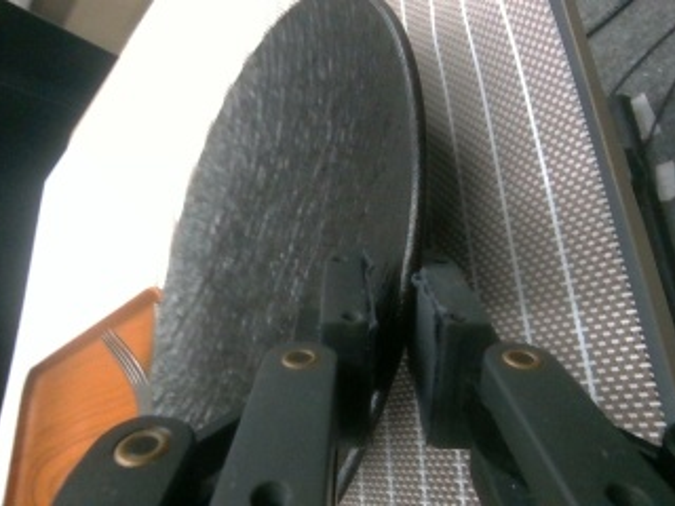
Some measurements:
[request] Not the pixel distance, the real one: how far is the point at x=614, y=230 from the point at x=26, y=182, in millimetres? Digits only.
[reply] 1564
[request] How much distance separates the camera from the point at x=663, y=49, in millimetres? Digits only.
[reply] 679
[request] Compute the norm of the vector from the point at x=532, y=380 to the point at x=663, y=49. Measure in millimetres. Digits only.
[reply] 836
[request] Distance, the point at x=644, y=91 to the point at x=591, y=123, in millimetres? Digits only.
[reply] 729
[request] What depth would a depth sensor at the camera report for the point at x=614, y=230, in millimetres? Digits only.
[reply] 107
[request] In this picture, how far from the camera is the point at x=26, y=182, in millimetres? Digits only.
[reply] 1325
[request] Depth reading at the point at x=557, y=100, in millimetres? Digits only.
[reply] 125
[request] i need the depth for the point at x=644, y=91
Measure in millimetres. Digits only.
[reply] 687
